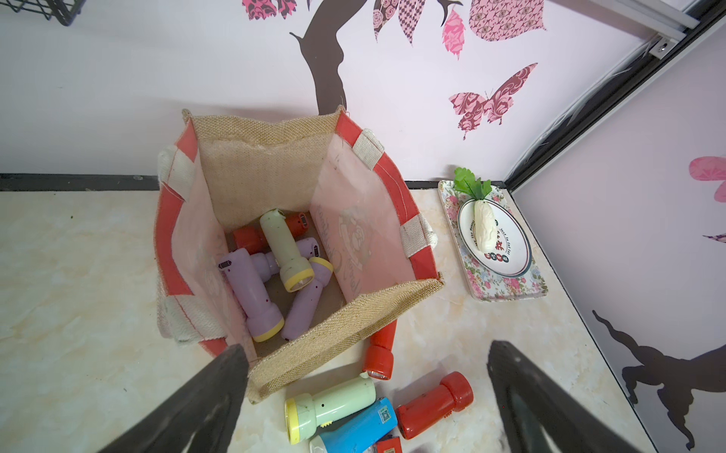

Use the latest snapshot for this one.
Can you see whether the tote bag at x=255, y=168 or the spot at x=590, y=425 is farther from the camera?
the tote bag at x=255, y=168
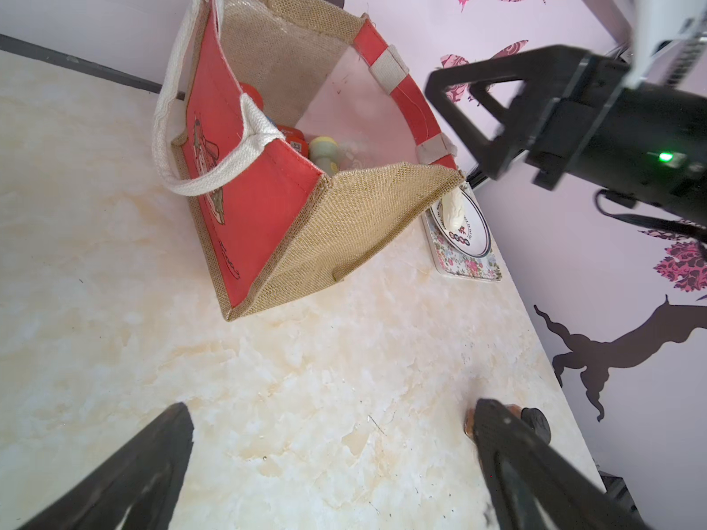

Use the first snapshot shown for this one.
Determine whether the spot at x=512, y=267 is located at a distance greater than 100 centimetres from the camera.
no
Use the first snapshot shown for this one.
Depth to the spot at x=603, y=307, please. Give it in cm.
around 62 centimetres
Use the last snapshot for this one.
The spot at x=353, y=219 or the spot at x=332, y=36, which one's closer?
the spot at x=353, y=219
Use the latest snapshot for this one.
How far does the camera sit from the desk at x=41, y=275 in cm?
around 26 centimetres
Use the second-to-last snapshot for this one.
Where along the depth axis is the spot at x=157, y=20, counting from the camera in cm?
around 30 centimetres
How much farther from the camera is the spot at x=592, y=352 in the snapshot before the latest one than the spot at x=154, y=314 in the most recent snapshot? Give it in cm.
26 centimetres
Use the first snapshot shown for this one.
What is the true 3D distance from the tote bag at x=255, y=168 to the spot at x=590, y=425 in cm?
around 33 centimetres
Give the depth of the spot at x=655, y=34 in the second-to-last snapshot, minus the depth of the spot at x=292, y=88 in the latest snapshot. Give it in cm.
13 centimetres
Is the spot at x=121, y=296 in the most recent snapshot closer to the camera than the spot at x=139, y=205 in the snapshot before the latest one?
yes
